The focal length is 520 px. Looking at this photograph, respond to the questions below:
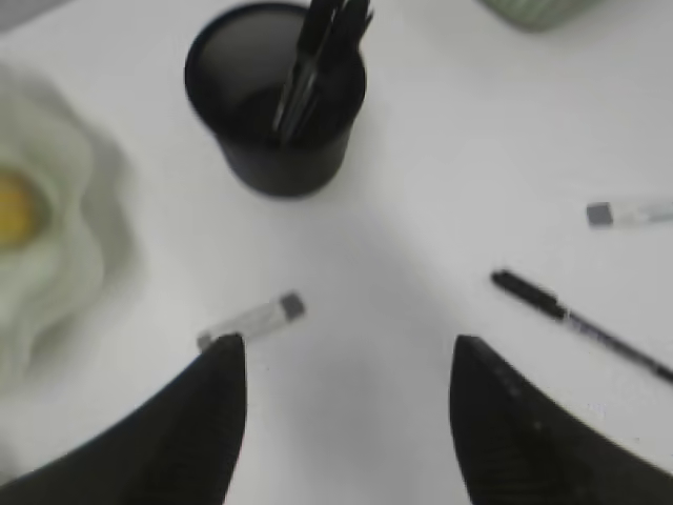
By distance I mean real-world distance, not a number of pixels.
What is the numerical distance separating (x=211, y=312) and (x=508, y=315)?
0.186 m

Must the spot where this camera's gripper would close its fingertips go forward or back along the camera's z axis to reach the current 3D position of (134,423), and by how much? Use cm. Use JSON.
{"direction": "back", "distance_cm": 3.9}

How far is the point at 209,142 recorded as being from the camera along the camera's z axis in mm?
339

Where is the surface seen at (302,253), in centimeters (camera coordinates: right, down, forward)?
(-2.2, 1.2, 32.7)

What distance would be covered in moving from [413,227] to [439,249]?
22 mm

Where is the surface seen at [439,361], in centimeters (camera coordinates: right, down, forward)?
(6.3, 7.9, 32.0)

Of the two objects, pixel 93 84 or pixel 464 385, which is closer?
pixel 464 385

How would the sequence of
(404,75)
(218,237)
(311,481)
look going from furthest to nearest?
(404,75) → (218,237) → (311,481)

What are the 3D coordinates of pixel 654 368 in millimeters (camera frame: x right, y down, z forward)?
(200, 85, 330)

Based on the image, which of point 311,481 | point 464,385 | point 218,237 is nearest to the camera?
point 464,385

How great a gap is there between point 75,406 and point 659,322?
0.362 metres

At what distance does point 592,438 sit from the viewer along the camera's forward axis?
0.077 metres

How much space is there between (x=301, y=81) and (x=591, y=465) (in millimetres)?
204

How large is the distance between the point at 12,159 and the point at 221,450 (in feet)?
0.949

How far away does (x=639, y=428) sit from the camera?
322 mm

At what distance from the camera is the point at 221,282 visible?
12.56 inches

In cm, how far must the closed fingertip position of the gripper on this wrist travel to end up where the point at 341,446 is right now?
20.6

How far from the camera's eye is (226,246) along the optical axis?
324 mm

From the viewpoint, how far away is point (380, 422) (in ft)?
1.016

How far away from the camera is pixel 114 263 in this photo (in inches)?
12.46

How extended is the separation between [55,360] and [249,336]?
0.365 feet

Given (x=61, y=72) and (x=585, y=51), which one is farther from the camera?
(x=585, y=51)

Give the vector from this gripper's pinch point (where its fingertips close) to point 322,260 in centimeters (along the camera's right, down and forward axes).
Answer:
(-1.2, -1.8, 20.8)

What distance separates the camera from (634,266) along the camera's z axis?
34.4 centimetres

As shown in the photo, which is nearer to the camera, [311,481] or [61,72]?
[311,481]

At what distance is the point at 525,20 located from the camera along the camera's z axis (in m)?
0.373

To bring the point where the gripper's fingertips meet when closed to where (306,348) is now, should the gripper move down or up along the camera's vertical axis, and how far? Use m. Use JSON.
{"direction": "down", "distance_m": 0.035}
